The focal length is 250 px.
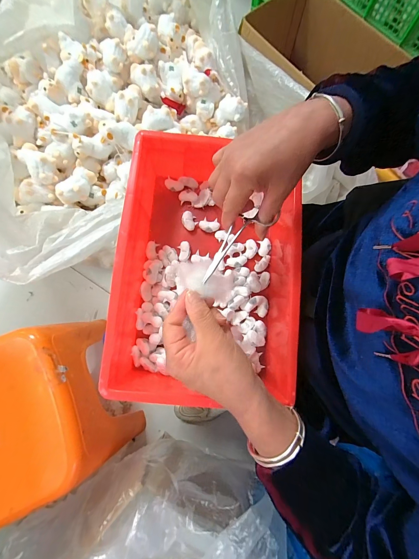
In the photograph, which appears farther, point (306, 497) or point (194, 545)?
point (194, 545)

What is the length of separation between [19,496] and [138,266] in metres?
0.47

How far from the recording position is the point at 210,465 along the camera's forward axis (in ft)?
1.78

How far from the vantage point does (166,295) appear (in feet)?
1.29

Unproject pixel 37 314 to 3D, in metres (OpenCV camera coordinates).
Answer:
(-0.578, 0.118, 0.853)

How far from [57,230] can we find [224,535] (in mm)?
743

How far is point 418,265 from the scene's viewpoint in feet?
0.71

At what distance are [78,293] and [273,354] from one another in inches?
28.74

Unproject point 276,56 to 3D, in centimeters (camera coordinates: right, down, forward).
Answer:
(19.2, -63.9, 72.8)

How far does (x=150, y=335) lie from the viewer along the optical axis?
1.282 ft

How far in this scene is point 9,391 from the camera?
51.1 cm

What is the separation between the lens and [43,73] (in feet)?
2.49

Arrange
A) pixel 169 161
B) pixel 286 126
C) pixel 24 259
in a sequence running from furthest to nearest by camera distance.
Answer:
pixel 24 259 > pixel 169 161 > pixel 286 126

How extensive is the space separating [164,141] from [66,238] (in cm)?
36.5

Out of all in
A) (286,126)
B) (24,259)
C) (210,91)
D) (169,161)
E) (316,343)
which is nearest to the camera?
(286,126)

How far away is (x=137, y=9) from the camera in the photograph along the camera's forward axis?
2.670 feet

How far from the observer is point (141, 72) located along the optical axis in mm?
784

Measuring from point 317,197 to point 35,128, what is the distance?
868 mm

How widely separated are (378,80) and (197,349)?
13.66 inches

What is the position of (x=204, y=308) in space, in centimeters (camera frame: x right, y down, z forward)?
(-0.5, 2.9, 25.5)

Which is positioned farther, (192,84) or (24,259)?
(192,84)

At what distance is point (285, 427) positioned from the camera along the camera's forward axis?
25.4 cm

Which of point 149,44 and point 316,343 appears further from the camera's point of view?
point 149,44
